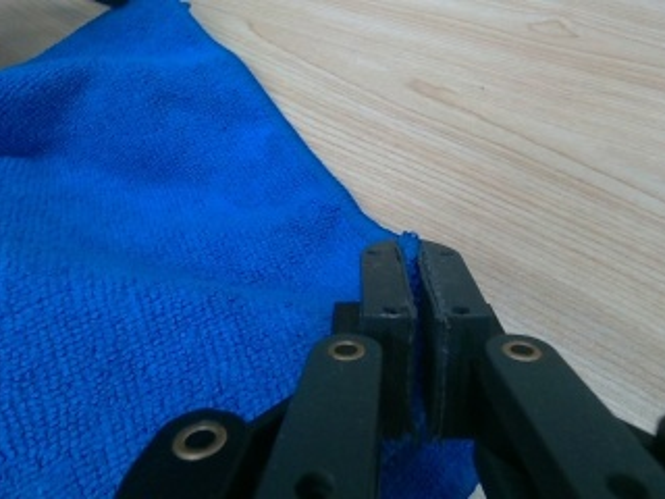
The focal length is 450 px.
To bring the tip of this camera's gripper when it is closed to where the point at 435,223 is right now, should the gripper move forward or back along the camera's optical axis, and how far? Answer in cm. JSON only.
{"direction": "forward", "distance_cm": 4.0}

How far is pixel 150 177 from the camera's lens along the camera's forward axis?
0.178 meters

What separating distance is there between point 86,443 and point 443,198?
0.399 ft

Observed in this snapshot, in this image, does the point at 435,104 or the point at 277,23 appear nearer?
the point at 435,104

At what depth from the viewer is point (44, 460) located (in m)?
0.097

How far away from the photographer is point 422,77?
0.610 feet

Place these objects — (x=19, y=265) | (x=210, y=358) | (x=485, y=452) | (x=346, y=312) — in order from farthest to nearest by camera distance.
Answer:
1. (x=19, y=265)
2. (x=210, y=358)
3. (x=346, y=312)
4. (x=485, y=452)

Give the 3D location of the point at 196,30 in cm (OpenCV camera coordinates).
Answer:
(-6.5, -10.5, 22.0)

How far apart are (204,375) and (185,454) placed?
0.187 ft

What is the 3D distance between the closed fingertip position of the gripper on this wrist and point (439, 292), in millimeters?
28

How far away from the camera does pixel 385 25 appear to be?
0.206 meters

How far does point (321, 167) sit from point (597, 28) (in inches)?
5.36

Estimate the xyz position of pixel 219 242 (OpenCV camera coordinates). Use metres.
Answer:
(-0.037, -0.002, 0.153)

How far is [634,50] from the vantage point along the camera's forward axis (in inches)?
6.92

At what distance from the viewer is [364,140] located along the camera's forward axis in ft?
0.570

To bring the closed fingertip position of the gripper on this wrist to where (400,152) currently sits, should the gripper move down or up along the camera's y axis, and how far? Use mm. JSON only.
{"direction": "up", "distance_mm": 43}

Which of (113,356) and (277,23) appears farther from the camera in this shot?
(277,23)

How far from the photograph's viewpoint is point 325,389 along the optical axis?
2.41 inches

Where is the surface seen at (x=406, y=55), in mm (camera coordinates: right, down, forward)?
(32, -85, 194)

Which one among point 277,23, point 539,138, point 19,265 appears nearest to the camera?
point 19,265

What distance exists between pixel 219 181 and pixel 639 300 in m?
0.147

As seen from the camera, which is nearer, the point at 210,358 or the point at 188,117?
the point at 210,358

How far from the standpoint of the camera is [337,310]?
9.0 centimetres

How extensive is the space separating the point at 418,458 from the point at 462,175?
0.336ft

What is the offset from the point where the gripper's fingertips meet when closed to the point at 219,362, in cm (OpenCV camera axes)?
(-4.5, 2.1, 0.0)

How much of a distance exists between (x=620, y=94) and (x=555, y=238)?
0.073 meters

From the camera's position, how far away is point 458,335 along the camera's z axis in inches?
2.95
